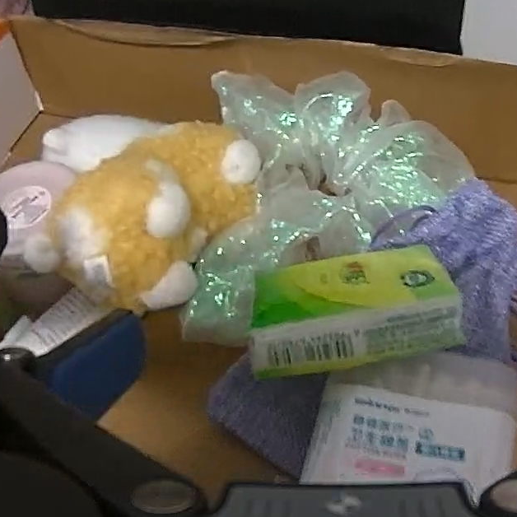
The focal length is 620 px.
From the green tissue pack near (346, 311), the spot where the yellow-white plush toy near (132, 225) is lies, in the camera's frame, 73 mm left, 23 mm up and 21 mm forward.
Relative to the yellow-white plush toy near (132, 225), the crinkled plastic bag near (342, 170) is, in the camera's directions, 72 mm right, 19 mm up and 60 mm forward.
